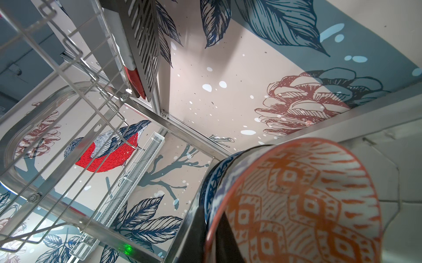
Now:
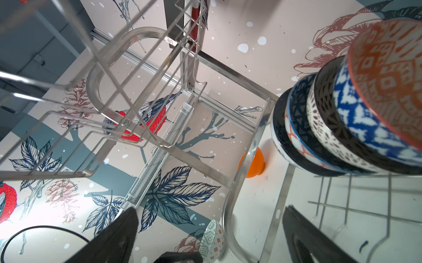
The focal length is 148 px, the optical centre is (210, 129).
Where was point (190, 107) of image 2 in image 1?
[161, 137]
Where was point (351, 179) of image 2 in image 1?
hidden
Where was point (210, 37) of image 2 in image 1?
[175, 74]
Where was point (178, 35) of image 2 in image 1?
[116, 91]
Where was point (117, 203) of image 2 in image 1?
[73, 243]
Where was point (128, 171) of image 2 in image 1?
[90, 205]
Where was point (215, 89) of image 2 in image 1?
[188, 118]
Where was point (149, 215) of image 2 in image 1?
[109, 256]
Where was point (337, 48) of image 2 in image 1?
[288, 100]
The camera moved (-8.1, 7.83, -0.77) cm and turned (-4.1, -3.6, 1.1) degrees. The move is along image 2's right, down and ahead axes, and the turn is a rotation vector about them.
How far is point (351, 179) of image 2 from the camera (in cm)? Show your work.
In image 1: hidden, so can't triangulate
Depth by eye ≈ 21.9 cm
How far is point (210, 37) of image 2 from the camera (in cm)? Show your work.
In image 1: (175, 74)
Lens distortion: small, but non-square pixels can throw off triangulation
Depth by eye ≈ 46.9 cm
